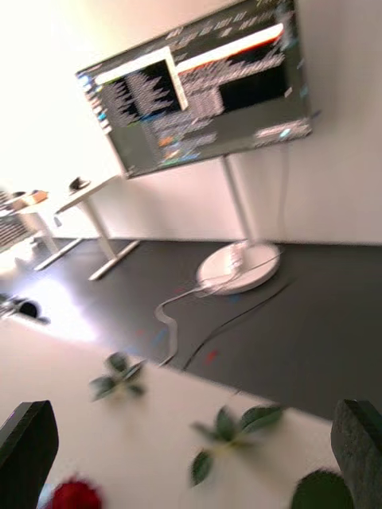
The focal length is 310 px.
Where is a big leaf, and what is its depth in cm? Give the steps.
Position in the image: (224, 425)
Opposite edges: (225, 407), (225, 440)
Size in the image = 440 - 407 = 33 px
Real size: about 4.7 cm
Distance = focal length * real size / size in the image = 310 * 4.7 / 33 = 44.2 cm
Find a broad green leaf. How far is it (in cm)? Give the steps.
Position in the image: (202, 465)
Opposite edges: (192, 463), (209, 472)
Size in the image = sqrt((209 - 192)^2 + (472 - 463)^2) = 19 px
Real size: about 2.5 cm
Distance = focal length * real size / size in the image = 310 * 2.5 / 19 = 40.8 cm
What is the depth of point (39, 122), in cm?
284.3
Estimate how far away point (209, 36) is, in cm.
142.1
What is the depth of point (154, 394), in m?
0.558
